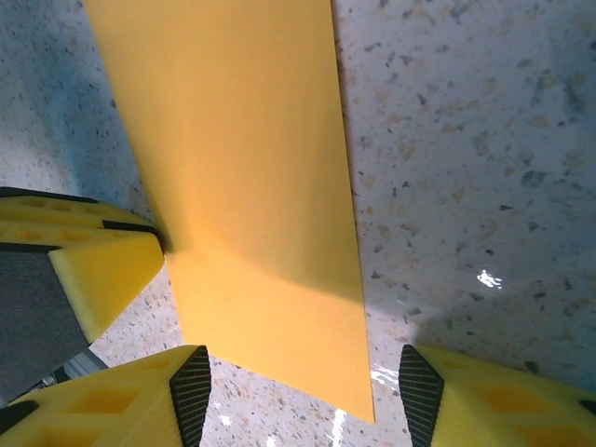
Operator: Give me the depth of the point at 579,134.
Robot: approximately 5.9 cm
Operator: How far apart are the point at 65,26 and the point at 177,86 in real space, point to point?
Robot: approximately 7.5 cm
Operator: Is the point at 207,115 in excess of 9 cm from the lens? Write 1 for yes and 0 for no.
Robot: 1
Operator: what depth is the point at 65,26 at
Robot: approximately 14.8 cm
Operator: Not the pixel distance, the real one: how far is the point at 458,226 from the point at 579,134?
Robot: approximately 2.6 cm
